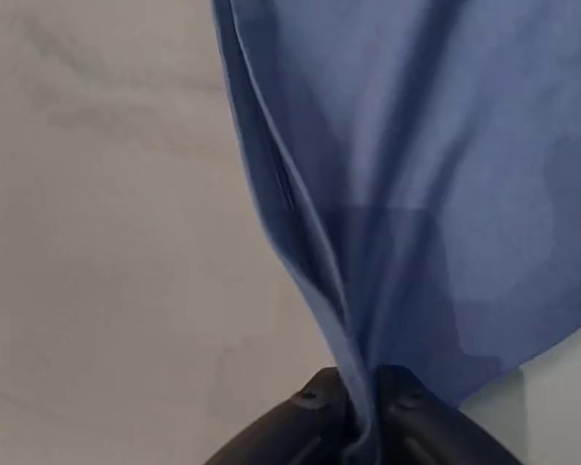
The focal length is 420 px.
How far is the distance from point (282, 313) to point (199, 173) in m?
0.065

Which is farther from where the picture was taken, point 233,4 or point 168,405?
point 233,4

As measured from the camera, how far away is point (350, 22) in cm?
15.5

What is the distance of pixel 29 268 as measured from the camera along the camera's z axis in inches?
7.58

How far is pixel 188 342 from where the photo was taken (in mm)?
152

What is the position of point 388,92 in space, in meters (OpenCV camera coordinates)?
(0.034, -0.050, 0.140)

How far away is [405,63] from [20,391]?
238 millimetres

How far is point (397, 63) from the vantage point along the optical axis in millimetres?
141

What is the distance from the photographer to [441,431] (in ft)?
0.248

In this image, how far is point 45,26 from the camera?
9.52 inches

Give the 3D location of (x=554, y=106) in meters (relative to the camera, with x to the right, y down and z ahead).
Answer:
(0.097, -0.046, 0.128)

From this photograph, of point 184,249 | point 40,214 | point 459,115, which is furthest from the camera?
point 40,214

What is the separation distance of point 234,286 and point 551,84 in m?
0.141

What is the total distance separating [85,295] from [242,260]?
0.081 m

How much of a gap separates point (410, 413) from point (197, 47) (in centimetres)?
17.4

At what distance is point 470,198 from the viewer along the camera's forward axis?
0.131 meters

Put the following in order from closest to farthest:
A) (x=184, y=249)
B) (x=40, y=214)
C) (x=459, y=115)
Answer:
(x=459, y=115) → (x=184, y=249) → (x=40, y=214)

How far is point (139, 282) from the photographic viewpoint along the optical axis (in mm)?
165

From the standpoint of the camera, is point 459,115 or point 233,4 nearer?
point 459,115

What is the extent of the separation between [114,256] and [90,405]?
0.066 metres

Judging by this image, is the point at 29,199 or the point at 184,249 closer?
the point at 184,249

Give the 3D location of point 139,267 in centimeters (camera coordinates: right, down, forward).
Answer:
(-6.2, 1.5, 16.6)

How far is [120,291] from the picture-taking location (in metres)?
0.168
